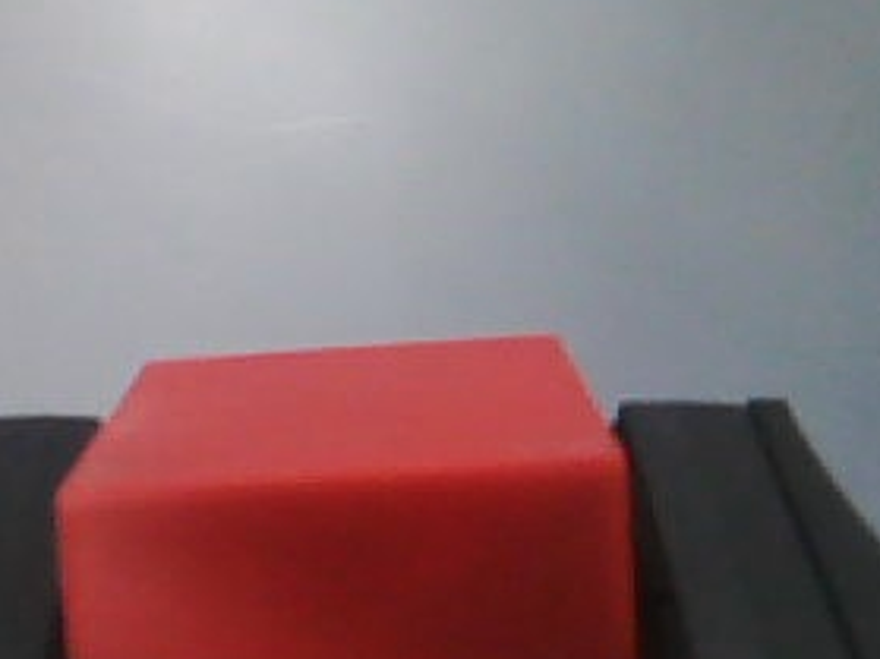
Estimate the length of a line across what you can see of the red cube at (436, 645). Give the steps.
Actual size ≈ 3.5 cm
Edges: (72, 658), (633, 639)
Apparent size = √((633 − 72)² + (658 − 639)²) = 561 px
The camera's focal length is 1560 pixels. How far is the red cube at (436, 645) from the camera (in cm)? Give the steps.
Depth = focal length × actual size ÷ apparent size = 1560 × 3.5 ÷ 561 = 9.7 cm
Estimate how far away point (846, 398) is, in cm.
121.6
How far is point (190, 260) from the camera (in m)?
1.266
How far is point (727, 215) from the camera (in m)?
1.305
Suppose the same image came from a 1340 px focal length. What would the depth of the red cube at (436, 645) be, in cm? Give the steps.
Depth = focal length × actual size ÷ apparent size = 1340 × 3.5 ÷ 561 = 8.4 cm
